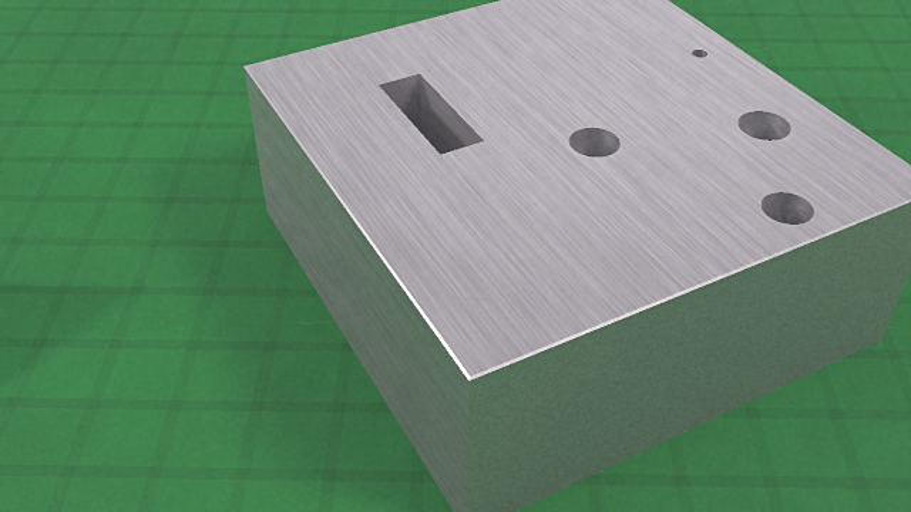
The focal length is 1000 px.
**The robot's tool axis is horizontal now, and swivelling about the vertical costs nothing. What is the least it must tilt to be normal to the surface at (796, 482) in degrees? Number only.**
90

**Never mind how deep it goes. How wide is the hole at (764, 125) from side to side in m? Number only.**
0.014

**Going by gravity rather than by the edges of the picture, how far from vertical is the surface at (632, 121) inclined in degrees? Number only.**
90

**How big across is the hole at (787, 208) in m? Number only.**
0.013

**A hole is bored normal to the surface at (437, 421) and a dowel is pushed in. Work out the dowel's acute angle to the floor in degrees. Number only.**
0

